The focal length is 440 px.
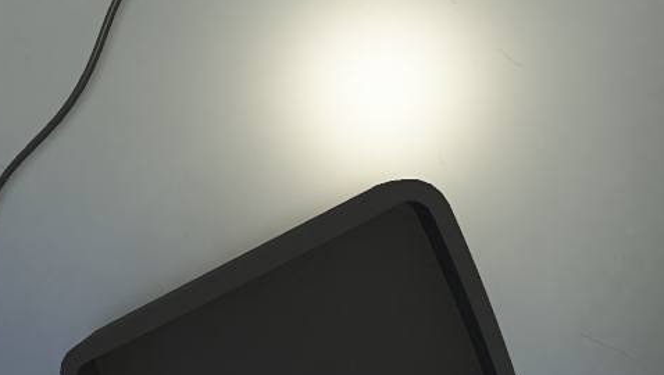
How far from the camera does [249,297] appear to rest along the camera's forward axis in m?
0.157

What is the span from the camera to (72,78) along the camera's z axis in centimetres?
15.4

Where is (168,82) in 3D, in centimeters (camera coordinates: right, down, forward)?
(-6.2, -4.2, 15.9)

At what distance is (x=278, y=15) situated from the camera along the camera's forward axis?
6.47 inches

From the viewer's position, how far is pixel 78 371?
0.131m

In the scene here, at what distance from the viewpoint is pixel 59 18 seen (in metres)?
0.153

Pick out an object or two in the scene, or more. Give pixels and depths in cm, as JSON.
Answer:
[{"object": "tray", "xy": [304, 371], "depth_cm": 15.9}]

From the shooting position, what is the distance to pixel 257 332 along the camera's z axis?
0.157m

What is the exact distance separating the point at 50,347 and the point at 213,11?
156mm

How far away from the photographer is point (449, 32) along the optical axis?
17.3 centimetres

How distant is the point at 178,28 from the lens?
0.523 feet

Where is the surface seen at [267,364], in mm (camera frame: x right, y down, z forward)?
(-24, 68, 158)
